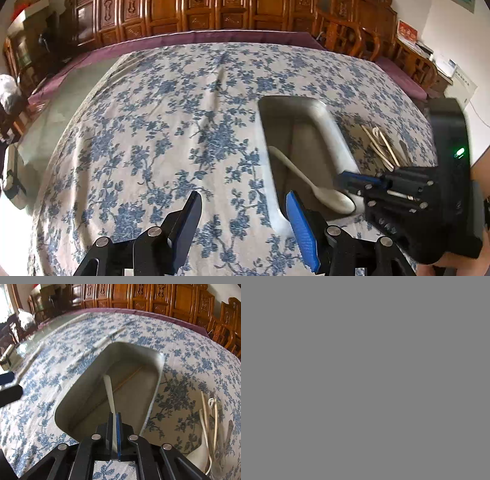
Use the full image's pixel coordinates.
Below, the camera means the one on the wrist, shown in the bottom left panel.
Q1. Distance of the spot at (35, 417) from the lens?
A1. Approximately 17.4 centimeters.

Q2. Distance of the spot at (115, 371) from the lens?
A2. Approximately 24.3 centimeters.

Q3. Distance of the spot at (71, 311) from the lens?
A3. Approximately 125.5 centimeters.

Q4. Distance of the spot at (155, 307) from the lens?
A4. Approximately 91.0 centimeters.

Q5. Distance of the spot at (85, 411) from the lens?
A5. Approximately 18.7 centimeters.

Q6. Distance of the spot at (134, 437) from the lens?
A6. Approximately 7.7 centimeters.

